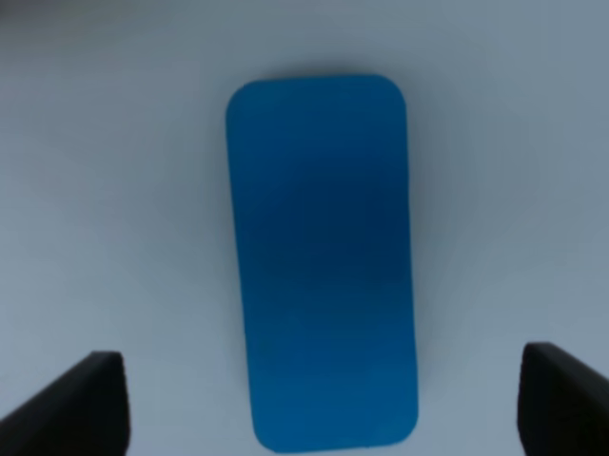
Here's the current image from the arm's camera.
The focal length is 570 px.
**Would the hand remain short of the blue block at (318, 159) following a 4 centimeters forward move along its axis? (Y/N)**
Y

